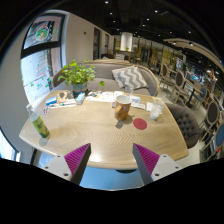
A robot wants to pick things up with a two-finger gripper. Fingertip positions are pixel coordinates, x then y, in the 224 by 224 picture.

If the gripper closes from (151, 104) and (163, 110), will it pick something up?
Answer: Yes

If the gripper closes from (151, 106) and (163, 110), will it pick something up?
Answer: Yes

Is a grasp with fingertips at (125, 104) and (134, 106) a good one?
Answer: Yes

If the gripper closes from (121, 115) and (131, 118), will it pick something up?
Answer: No

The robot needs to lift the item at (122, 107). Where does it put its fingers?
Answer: [[114, 106], [131, 106]]

